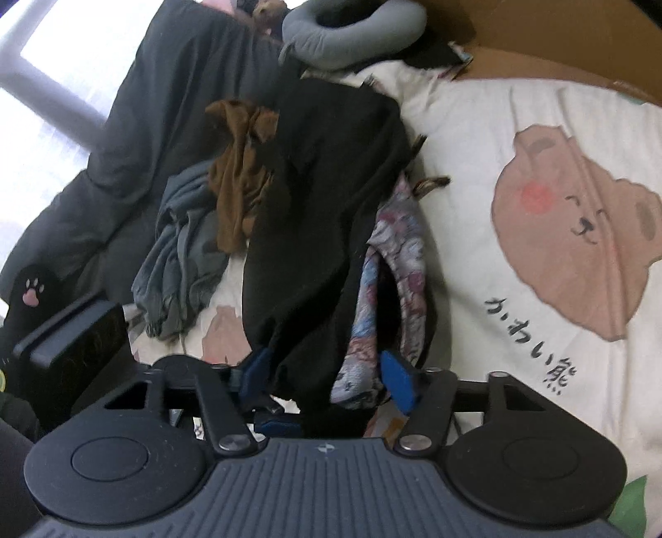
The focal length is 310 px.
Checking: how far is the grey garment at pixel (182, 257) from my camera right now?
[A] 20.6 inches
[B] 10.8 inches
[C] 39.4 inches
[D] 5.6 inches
A
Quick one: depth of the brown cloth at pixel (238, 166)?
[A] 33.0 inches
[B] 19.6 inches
B
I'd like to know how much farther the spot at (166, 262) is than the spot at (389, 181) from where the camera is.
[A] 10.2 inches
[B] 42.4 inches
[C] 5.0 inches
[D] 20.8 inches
A
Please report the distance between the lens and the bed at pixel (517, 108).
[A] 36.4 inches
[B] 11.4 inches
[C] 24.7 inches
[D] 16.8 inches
B
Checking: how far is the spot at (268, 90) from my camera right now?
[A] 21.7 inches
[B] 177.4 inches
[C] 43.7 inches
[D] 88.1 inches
A
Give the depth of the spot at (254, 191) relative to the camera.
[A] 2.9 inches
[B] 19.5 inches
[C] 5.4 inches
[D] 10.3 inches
B
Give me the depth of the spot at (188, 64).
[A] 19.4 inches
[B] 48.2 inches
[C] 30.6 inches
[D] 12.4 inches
A
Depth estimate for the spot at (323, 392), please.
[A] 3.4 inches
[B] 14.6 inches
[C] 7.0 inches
C
